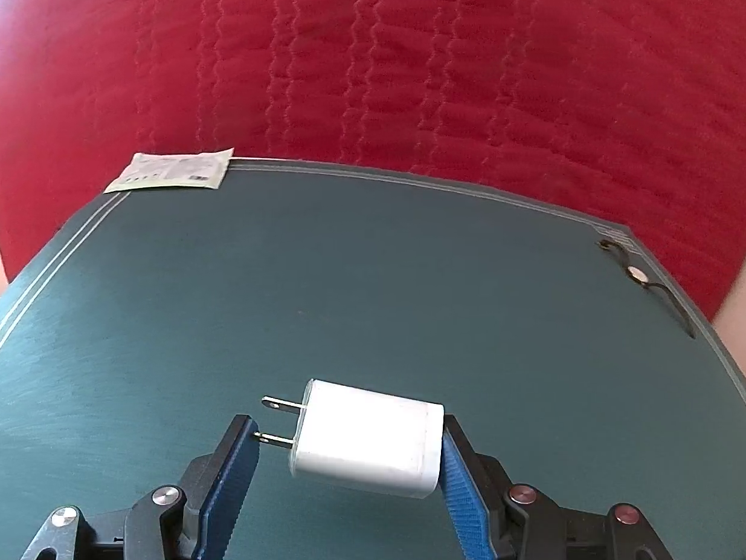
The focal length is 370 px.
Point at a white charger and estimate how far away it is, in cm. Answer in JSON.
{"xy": [370, 441], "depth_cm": 9.9}
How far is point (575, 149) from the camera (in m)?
0.434
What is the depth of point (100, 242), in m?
0.279
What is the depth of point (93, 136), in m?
0.420
